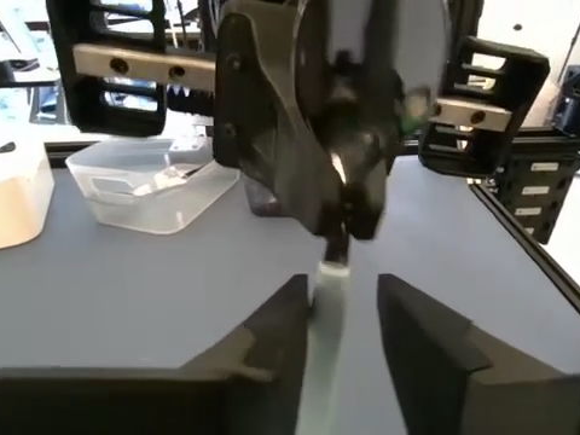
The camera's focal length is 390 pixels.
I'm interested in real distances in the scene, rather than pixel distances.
Measure how far the point at (256, 157) and the point at (36, 313) are from each other. Roughly is fine. Reply in plain English.
Answer:
Approximately 33 centimeters.
For this image, is the point at (36, 313) less than 45 centimeters away from the camera? Return a boolean.
Answer:
True
Looking at this photo, what's the depth of the point at (256, 157)? Roughly is fine. Reply in plain English.
Answer:
Its depth is about 13 centimeters.
What distance separates the point at (416, 285) from the camera? Roughly is fine. Reply in plain English.
Answer:
Roughly 37 centimeters from the viewpoint.
Report the depth difference of the point at (348, 92) with respect to the point at (248, 344). Roughly is fine. Reply in plain English.
Answer:
By about 5 centimeters.
